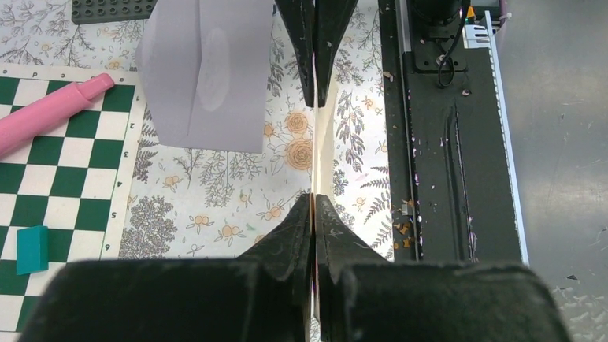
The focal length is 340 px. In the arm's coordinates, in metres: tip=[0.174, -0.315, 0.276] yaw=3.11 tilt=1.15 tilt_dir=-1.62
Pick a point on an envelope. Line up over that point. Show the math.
Envelope: pixel (203, 49)
Going straight down, the gripper lands at: (312, 236)
Error right in the picture ~ -0.134 m
Error up in the picture ~ 0.222 m
Picture right, in the arm's axes = (cos(yaw), sin(yaw)) = (cos(3.11), sin(3.11)) = (-1.000, 0.032)
Picture up, in the arm's axes = (-sin(yaw), cos(yaw)) = (-0.032, -1.000)
Move = error right * picture right + error up * picture up = -0.134 * (-1.000, 0.032) + 0.222 * (-0.032, -1.000) = (0.127, -0.226) m
New position = tip + move = (0.174, -0.315) + (0.127, -0.226) = (0.301, -0.541) m
Length of the move = sqrt(0.127**2 + (-0.226)**2) = 0.259 m
Lined up before moving (within 0.02 m)? 0.259 >= 0.02, so no
